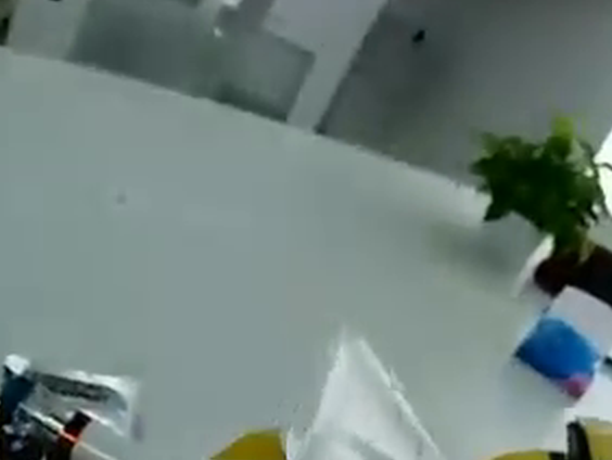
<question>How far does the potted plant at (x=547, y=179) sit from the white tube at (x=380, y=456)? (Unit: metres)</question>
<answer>0.978 meters</answer>
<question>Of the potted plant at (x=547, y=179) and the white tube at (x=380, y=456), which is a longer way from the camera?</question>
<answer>the potted plant</answer>
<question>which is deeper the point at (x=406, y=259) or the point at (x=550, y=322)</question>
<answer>the point at (x=406, y=259)</answer>
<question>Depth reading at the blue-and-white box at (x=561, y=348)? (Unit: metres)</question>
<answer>0.600 meters</answer>
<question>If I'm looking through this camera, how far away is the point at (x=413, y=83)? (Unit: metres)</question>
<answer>3.139 meters</answer>
